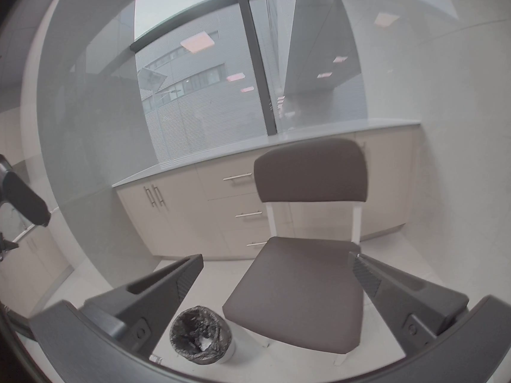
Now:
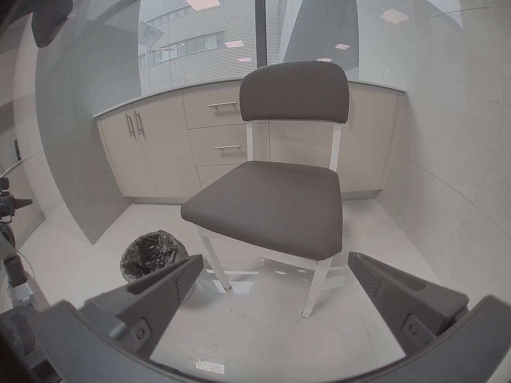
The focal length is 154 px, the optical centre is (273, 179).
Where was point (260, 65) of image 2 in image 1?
[266, 116]
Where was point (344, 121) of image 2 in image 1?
[364, 198]
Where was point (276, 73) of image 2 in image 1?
[289, 158]
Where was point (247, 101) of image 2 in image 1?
[263, 187]
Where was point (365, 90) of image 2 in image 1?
[378, 134]
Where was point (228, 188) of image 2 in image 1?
[260, 285]
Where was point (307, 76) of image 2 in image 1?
[321, 159]
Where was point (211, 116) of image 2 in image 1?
[228, 188]
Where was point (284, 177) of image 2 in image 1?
[309, 265]
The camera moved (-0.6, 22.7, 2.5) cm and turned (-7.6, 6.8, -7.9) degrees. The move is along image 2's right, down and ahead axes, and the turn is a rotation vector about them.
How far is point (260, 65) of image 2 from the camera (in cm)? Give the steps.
Match in image 1: (266, 116)
Lens distortion: too large to triangulate
Estimated depth ≈ 96.4 cm
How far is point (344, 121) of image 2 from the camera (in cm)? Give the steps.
Match in image 1: (364, 198)
Lens distortion: too large to triangulate
Estimated depth ≈ 45.4 cm
